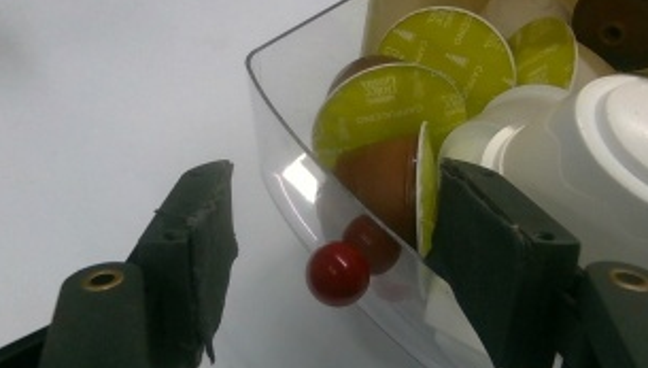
- Between the surface at (137, 303) and the surface at (132, 113), which is nearer the lens?
- The surface at (137, 303)
- Would you say the surface at (192, 307) is behind the surface at (1, 247), depth-wise, from the camera's view? (yes/no)
- No
- The surface at (485, 254) — depth? Use m.
- Roughly 0.084 meters
- Please determine whether the surface at (527, 305) is closer to the camera than the surface at (298, 247). (yes/no)
- Yes
